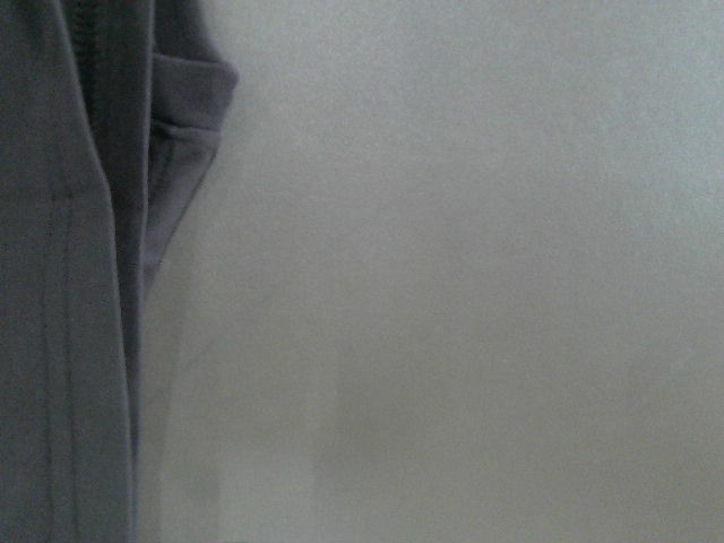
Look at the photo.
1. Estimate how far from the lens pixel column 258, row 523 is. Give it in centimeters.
16.1 centimeters
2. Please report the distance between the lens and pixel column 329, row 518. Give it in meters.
0.167 meters
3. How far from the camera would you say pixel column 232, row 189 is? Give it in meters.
0.156 meters
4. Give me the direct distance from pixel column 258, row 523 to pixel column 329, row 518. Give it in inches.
0.9 inches
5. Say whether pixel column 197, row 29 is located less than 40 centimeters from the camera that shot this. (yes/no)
yes
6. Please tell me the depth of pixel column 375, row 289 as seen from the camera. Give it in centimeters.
16.9 centimeters
